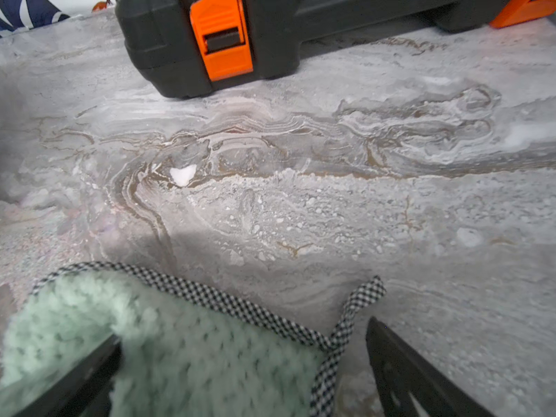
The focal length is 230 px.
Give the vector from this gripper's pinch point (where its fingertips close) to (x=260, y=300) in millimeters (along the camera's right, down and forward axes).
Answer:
(-1, -3, 30)

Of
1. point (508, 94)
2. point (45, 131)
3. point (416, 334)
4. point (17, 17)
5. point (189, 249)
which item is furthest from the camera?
point (17, 17)

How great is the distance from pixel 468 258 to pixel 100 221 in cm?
22.5

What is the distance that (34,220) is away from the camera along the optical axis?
0.16 meters

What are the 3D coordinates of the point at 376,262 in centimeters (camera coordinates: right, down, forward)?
(5.2, 2.6, 13.1)

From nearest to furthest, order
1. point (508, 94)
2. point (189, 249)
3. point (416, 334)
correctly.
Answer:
point (416, 334) < point (189, 249) < point (508, 94)

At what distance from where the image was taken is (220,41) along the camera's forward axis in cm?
16.2

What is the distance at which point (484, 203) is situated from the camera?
0.458 feet

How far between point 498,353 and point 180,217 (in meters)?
0.17

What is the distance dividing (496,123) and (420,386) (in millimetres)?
161

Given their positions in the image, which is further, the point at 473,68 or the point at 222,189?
the point at 473,68

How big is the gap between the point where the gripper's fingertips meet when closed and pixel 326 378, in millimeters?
36

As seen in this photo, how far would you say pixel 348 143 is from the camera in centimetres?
16.7

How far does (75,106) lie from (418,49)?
0.33 meters

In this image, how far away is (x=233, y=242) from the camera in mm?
142

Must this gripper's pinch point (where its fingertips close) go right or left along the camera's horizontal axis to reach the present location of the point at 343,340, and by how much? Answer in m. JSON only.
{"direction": "right", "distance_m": 0.039}

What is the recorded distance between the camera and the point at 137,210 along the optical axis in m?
0.16

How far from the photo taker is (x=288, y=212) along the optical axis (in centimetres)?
14.8

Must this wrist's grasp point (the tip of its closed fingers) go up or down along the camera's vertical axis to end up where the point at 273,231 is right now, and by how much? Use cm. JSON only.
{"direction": "up", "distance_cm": 3.6}

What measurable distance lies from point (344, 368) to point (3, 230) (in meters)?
0.26

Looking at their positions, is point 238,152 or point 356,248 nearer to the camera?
point 356,248

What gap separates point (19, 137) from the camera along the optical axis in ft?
0.69

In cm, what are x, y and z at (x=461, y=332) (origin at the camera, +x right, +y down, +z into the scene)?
(8.1, 5.1, 11.5)

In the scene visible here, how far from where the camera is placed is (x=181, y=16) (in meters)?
0.15

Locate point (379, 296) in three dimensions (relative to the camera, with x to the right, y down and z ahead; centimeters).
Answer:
(5.0, 4.1, 12.3)

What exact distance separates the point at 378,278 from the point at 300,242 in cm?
4.3

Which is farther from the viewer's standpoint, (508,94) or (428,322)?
(508,94)
